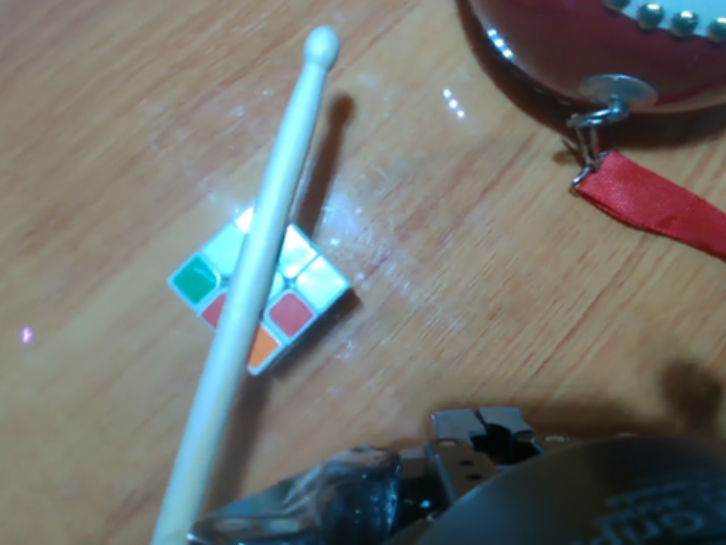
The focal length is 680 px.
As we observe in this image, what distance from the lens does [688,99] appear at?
0.926 feet

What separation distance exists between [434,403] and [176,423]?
127 millimetres

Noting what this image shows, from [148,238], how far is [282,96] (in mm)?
98

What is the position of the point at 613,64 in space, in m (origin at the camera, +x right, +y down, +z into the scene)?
(0.097, -0.081, 0.268)

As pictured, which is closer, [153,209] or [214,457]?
[214,457]

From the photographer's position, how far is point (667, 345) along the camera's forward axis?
34.0cm

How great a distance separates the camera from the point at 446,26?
1.141 ft

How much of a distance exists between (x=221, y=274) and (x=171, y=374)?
81 millimetres

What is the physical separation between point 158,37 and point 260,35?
5.2 centimetres

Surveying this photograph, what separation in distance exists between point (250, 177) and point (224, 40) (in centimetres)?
7.1

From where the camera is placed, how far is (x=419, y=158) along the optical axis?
0.344 meters

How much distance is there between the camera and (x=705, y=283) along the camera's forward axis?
1.121ft

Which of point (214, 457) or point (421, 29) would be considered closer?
point (214, 457)

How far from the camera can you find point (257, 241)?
27.4 centimetres

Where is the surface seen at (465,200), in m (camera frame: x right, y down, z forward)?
(0.051, -0.036, 0.343)

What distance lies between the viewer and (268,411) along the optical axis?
13.24 inches

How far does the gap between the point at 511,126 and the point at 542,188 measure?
3.5 centimetres

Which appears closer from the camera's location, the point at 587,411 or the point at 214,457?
the point at 214,457

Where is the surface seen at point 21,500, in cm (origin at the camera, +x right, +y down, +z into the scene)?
(-16.5, 11.0, 33.2)

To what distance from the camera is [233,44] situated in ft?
1.138

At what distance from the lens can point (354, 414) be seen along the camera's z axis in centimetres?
33.7
